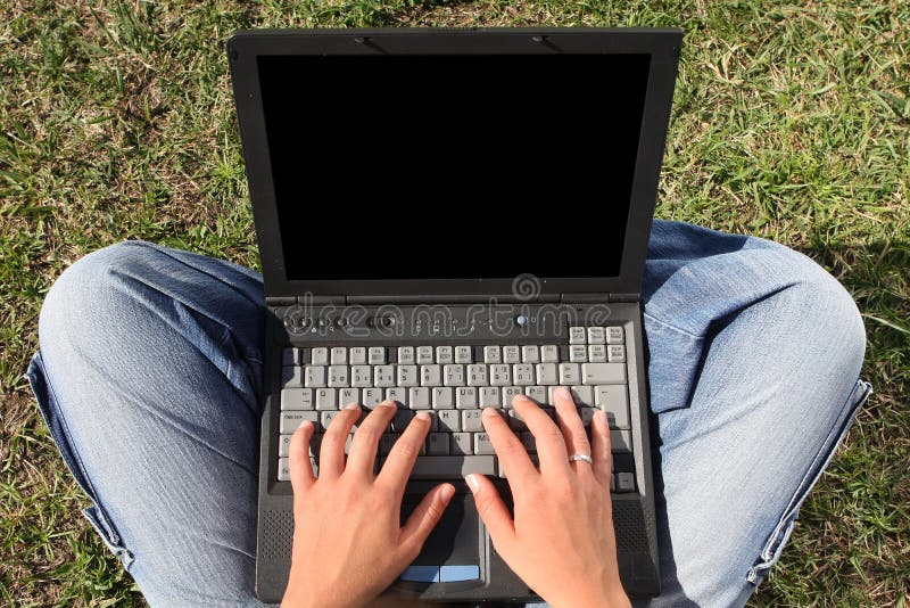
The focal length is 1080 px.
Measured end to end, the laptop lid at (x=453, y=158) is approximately 31.3 centimeters.
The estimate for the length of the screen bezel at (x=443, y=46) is 30.3 centimeters.
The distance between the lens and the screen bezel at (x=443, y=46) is 76.7 centimeters.
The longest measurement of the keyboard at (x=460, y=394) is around 28.0 centimeters.
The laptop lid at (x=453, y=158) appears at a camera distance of 81.9 centimeters.
